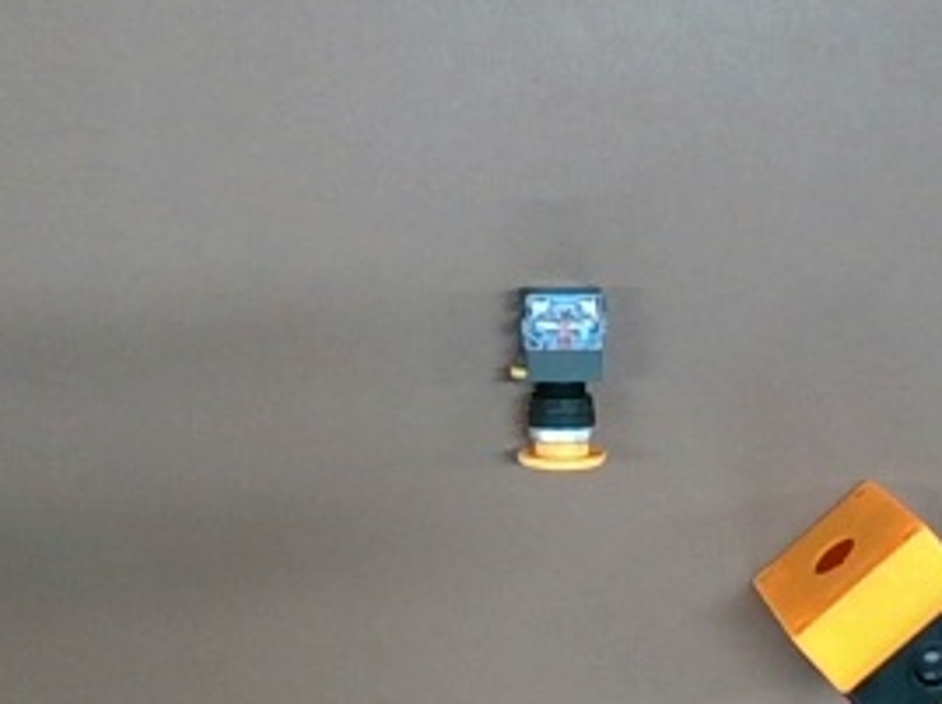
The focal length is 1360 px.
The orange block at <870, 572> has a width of 2.7 inches.
